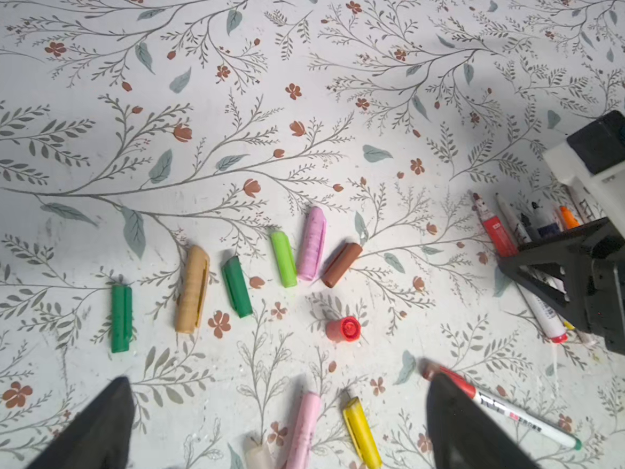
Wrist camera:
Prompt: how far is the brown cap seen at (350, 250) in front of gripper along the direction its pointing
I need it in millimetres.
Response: Roughly 185 mm.

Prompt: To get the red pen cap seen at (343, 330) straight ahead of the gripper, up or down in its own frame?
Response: Down.

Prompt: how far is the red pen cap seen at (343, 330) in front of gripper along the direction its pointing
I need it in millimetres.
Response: Roughly 126 mm.

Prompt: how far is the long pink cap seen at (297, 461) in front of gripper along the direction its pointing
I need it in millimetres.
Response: Roughly 73 mm.

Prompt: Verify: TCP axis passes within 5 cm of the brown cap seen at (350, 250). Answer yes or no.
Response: No.

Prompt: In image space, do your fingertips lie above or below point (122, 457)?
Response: Above.

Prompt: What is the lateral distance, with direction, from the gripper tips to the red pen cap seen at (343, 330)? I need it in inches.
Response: Right by 1.9 in.

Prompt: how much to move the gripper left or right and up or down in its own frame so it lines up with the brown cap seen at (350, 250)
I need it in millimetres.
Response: Right by 64 mm and down by 89 mm.

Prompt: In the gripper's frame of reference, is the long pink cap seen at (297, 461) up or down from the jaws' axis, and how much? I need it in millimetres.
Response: Down by 164 mm.

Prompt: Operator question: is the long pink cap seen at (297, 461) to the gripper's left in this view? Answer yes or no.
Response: No.

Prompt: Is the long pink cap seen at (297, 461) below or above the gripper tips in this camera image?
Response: Below.

